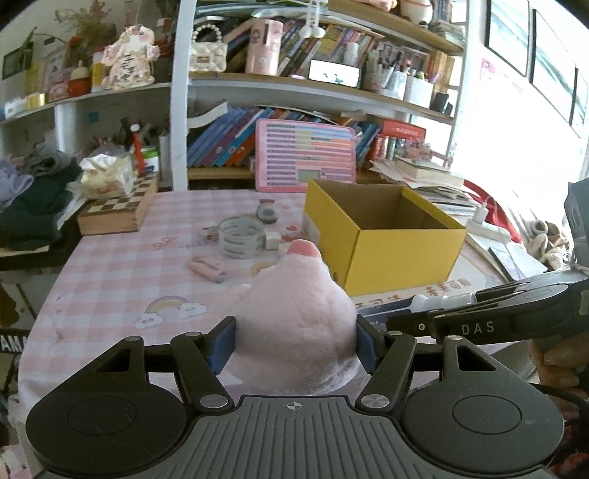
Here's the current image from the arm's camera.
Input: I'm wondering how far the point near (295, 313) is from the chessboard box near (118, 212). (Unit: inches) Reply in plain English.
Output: A string stretched from the chessboard box near (118, 212) to the point near (295, 313) would measure 20.7 inches.
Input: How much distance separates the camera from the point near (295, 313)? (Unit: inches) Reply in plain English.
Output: The depth of the point near (295, 313) is 4.7 inches.
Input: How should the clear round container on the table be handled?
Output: Gently, gripping it by its sides.
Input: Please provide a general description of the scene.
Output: A table with a pink checked covering stands in a cluttered room, with various items resting on it. Shelves filled with books and assorted objects are behind it, and framed items hang on a bright wall to the right. Black gripper parts occupy the foreground.
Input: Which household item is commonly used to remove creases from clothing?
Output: An iron.
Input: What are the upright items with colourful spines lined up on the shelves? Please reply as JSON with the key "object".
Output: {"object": "books"}
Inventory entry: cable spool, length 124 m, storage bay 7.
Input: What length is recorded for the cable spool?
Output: 124 m
